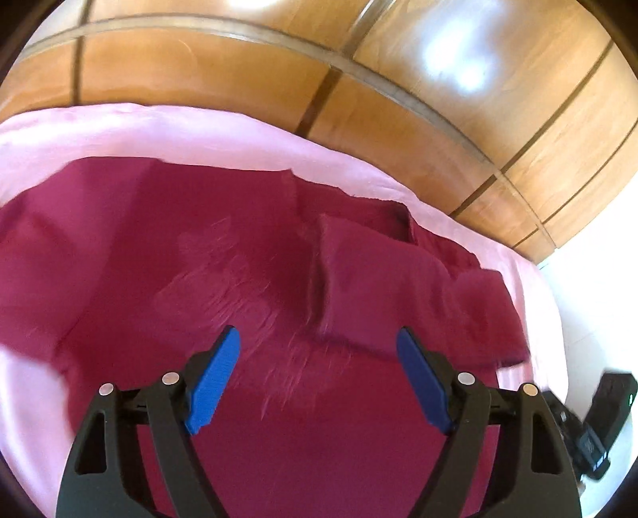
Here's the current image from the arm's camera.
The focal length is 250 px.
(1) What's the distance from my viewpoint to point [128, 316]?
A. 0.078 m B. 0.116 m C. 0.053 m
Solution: B
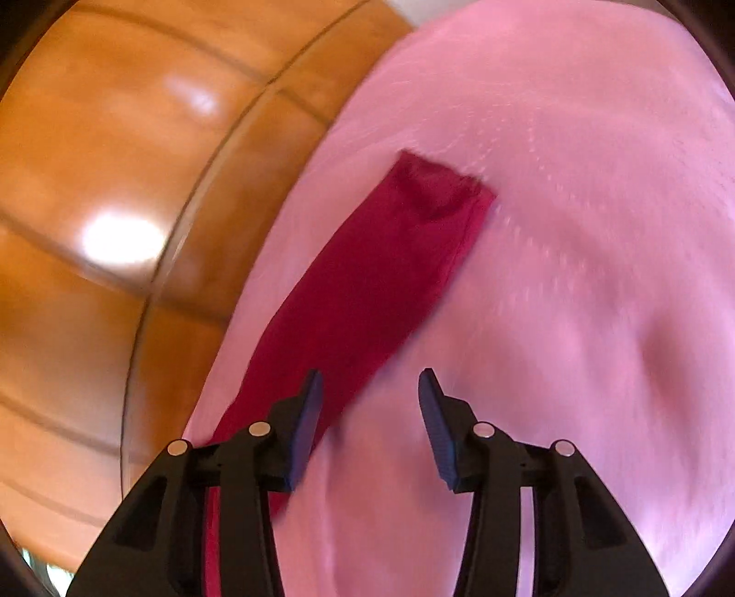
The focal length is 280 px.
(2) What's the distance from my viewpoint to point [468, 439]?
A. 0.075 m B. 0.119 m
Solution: A
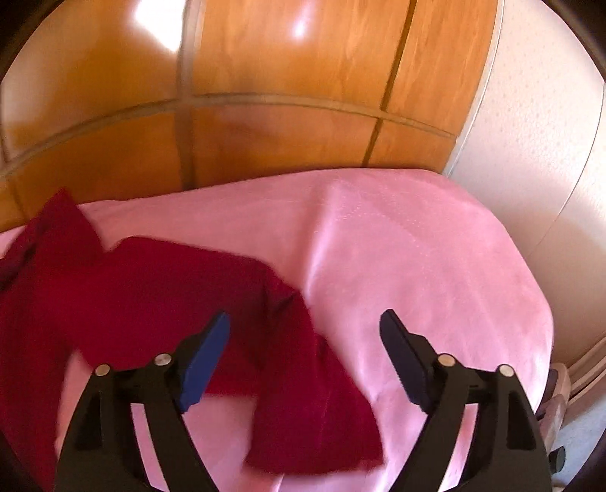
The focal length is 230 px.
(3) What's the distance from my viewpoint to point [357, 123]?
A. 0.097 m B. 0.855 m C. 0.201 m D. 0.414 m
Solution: D
